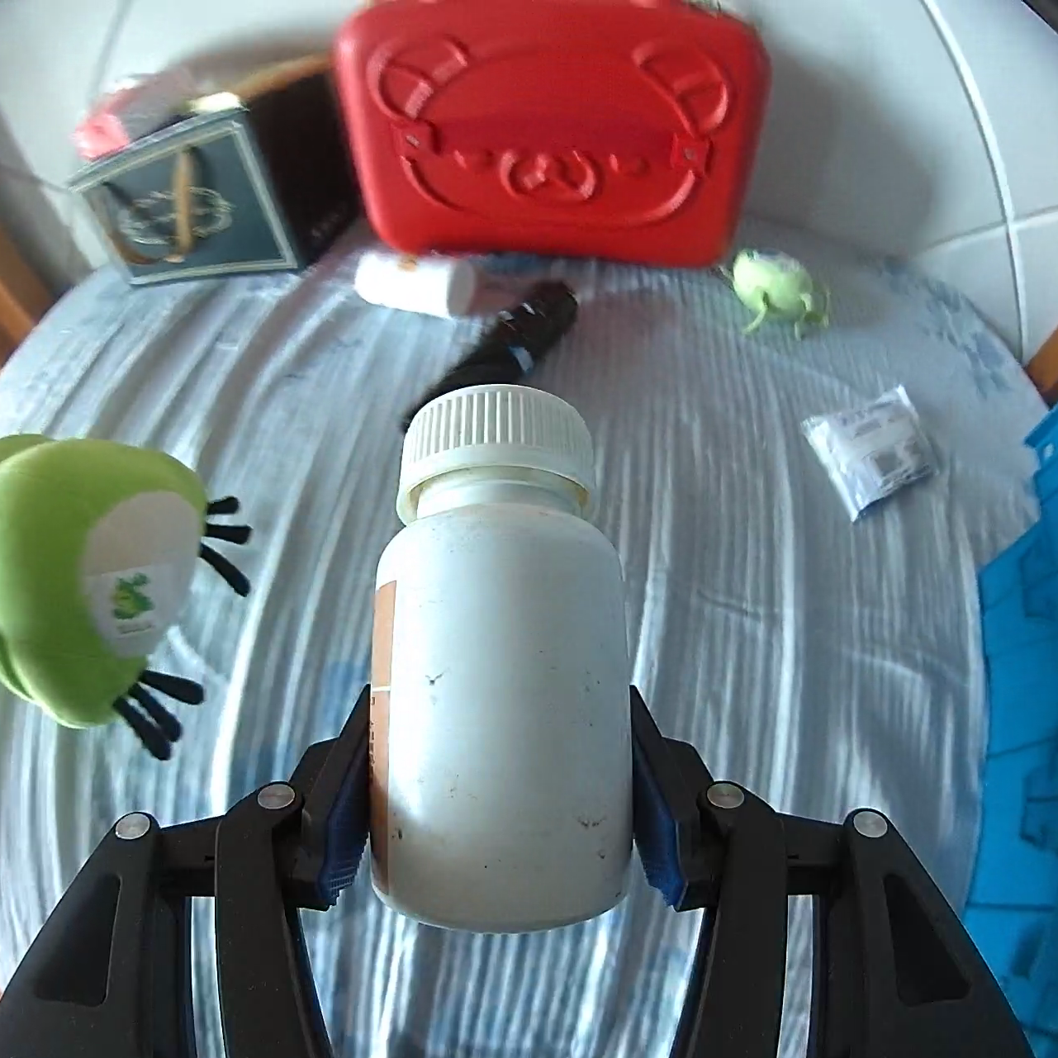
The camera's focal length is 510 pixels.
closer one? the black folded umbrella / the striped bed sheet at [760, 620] the striped bed sheet
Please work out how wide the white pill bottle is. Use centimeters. around 4.9 centimeters
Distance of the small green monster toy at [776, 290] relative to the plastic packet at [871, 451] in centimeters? around 13.9 centimeters
